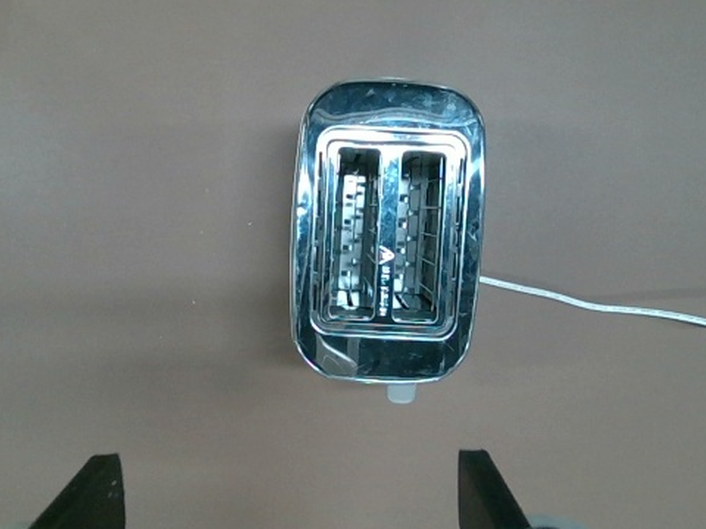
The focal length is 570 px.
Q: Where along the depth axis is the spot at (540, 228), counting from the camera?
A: Roughly 64.8 cm.
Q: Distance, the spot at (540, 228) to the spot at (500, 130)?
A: Roughly 11.9 cm.
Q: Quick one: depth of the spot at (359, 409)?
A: The depth is 66.5 cm.
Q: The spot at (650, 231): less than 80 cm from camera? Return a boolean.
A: true
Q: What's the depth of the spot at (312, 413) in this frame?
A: 66.4 cm, roughly.
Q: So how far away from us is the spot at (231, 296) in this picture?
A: Maybe 64.5 cm.
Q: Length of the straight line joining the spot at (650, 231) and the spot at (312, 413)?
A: approx 43.7 cm
